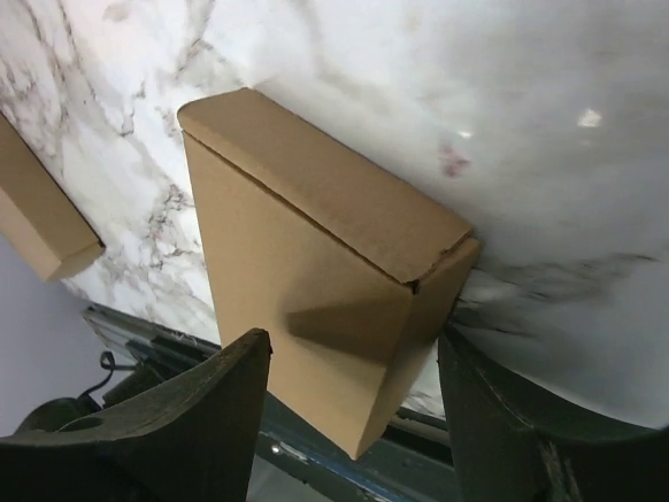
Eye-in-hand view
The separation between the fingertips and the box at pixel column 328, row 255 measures 4.4 centimeters.
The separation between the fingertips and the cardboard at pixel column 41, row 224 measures 30.5 centimeters.
